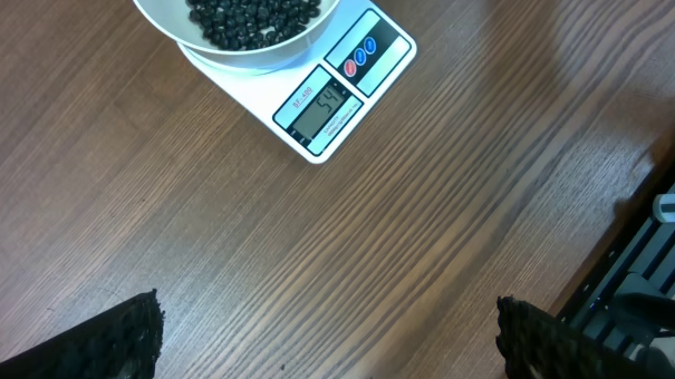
farthest of pixel 106,97 and pixel 46,352:
pixel 106,97
depth of pixel 381,270:
34 cm
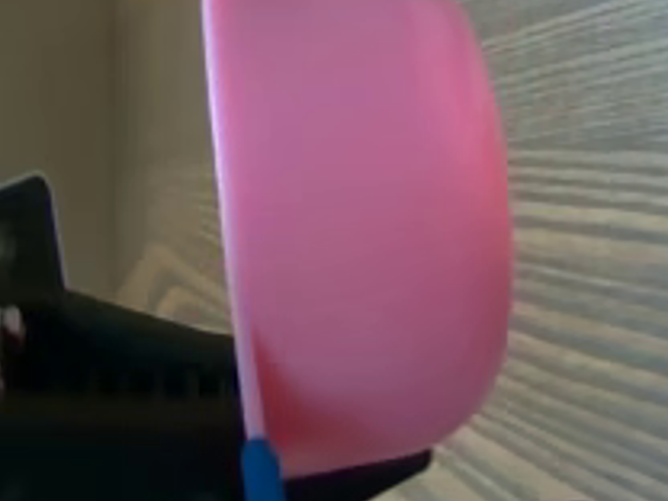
farthest of pixel 203,313 and pixel 69,81:
pixel 69,81
depth of pixel 191,11:
62 cm
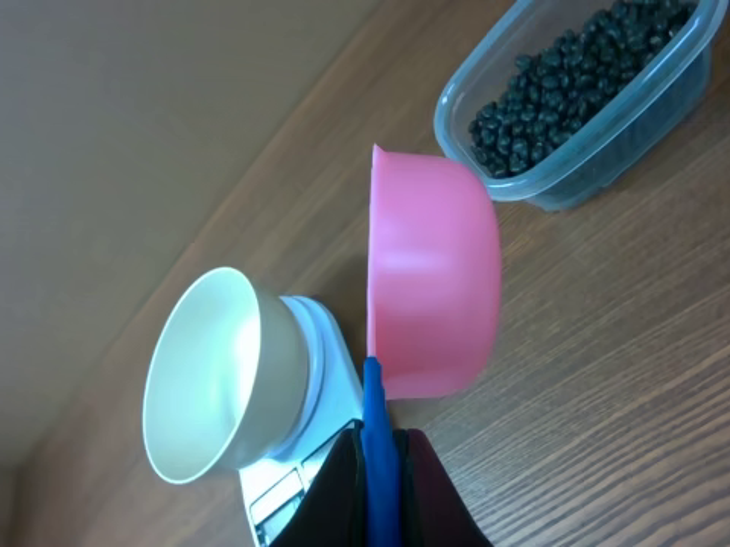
farthest of pixel 216,345 and pixel 530,225:
pixel 216,345
depth of pixel 563,464:
27 cm
